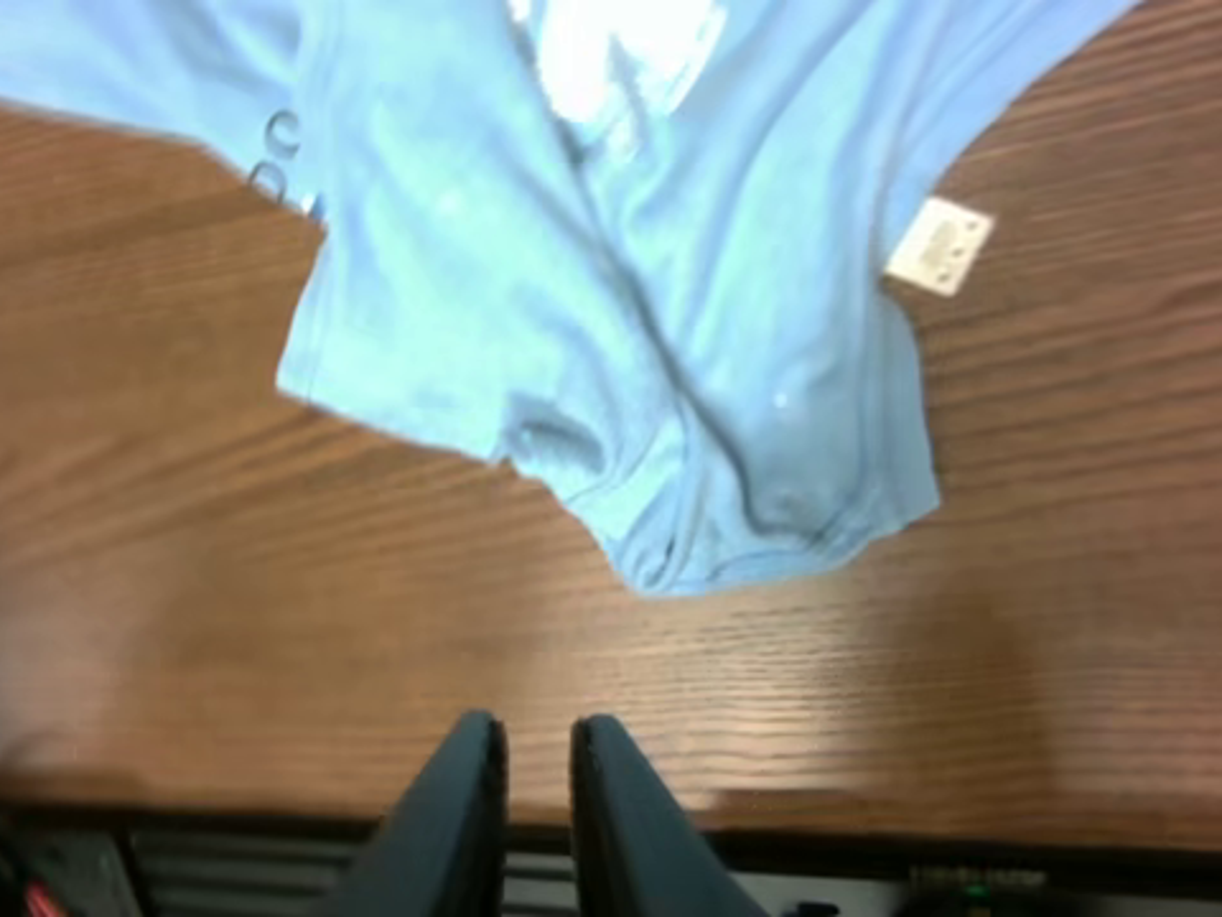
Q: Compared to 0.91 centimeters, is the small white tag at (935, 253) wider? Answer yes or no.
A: Yes.
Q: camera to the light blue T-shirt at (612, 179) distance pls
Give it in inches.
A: Depth: 11.3 inches.
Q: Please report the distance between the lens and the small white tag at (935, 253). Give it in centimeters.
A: Looks like 26.5 centimeters.
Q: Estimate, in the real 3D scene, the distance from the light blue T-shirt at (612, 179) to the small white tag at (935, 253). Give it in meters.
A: The distance is about 0.109 meters.
